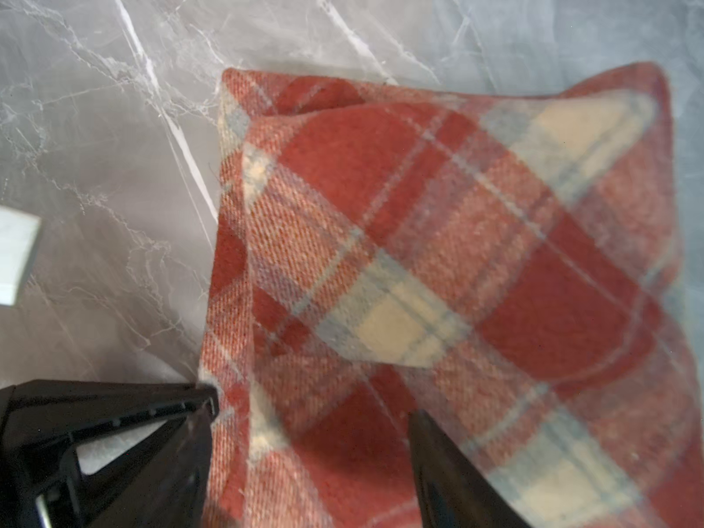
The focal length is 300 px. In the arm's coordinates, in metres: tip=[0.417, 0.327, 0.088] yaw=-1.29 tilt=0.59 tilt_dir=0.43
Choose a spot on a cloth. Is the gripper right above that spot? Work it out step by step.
Cloth: at (449, 251)
Going straight down, the gripper lands at: (311, 397)
Error right in the picture: about 0.050 m
Error up in the picture: about 0.052 m
Picture right, in the arm's axes = (cos(yaw), sin(yaw)) = (cos(-1.29), sin(-1.29)) = (0.277, -0.961)
Picture up, in the arm's axes = (-sin(yaw), cos(yaw)) = (0.961, 0.277)
Move = error right * picture right + error up * picture up = 0.050 * (0.277, -0.961) + 0.052 * (0.961, 0.277) = (0.064, -0.034) m
Goal = tip + move = (0.417, 0.327) + (0.064, -0.034) = (0.481, 0.293) m
Length of the move = sqrt(0.064^2 + (-0.034)^2) = 0.072 m
Lined up (within 0.02 m)? 0.072 >= 0.02, so no
